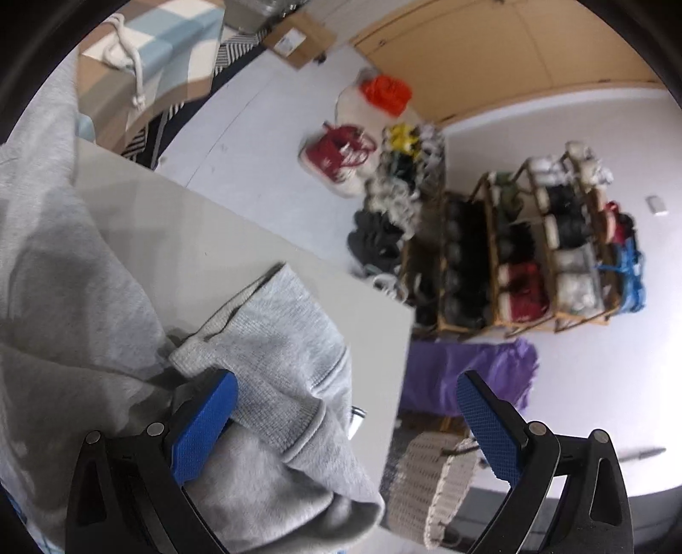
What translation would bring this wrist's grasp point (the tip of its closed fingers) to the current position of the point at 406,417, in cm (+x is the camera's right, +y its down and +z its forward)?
(22.1, 44.1, 80.7)

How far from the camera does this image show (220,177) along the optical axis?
0.61 m

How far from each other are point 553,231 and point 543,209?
0.279 feet

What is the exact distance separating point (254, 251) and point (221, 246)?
0.03 m

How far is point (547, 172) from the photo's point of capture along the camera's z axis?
0.69 metres

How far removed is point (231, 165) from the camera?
635 mm

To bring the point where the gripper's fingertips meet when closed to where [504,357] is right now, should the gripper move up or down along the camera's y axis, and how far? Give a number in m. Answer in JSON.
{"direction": "down", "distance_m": 0.154}

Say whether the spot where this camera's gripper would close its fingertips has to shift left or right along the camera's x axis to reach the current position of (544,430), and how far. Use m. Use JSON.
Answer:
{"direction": "right", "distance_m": 0.063}

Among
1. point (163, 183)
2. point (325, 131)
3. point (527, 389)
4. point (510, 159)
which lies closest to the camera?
point (163, 183)

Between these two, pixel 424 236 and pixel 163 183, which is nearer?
pixel 163 183

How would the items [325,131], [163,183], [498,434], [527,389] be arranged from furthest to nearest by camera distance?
[325,131] > [527,389] > [163,183] > [498,434]

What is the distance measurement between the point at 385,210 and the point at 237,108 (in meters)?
0.67

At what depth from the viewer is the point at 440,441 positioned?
558 millimetres

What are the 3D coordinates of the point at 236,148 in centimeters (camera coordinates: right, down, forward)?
(-33.7, -43.8, 64.2)

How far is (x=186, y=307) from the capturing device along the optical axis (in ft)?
0.45

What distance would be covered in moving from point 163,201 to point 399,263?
90.3cm

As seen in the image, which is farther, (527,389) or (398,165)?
(398,165)

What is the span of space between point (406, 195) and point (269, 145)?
57.9cm

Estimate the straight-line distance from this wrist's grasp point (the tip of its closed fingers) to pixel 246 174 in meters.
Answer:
0.73

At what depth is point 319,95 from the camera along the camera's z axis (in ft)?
2.89

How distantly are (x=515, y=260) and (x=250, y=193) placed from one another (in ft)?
2.95

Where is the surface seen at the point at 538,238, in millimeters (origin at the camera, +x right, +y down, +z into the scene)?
(704, -213, 777)

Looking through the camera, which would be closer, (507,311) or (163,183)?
(163,183)

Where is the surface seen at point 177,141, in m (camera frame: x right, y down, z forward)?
(-0.471, -0.423, 0.515)

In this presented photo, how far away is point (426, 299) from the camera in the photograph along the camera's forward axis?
100.7cm

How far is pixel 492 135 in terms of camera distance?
128.3cm

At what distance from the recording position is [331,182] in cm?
85.5
